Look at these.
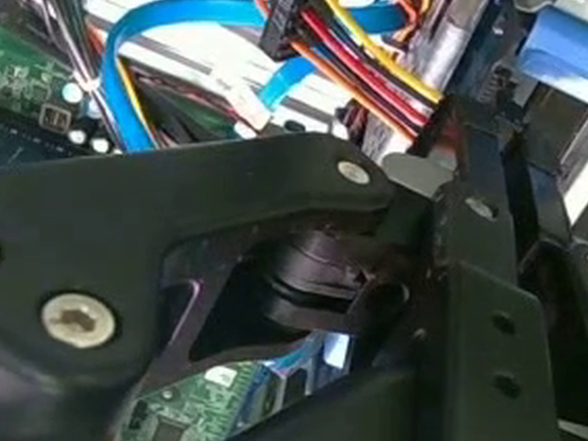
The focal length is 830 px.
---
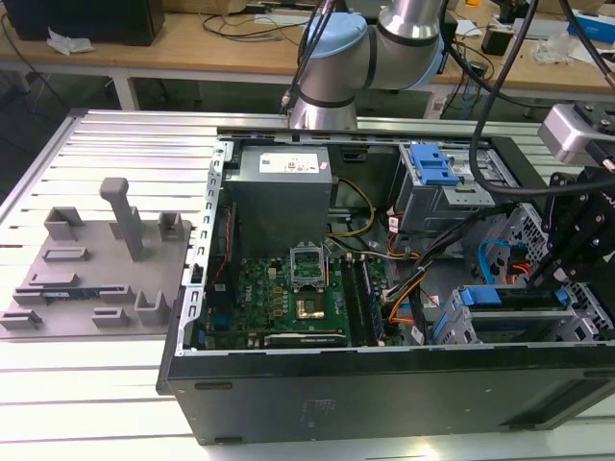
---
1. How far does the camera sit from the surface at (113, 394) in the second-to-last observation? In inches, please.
2.8 in.
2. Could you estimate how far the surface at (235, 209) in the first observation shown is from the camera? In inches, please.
3.7 in.
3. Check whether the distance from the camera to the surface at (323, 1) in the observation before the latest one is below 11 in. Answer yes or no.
Yes.
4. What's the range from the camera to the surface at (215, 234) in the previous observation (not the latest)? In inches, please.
3.6 in.
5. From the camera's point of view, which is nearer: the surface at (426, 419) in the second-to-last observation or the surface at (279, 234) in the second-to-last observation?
The surface at (426, 419) in the second-to-last observation.
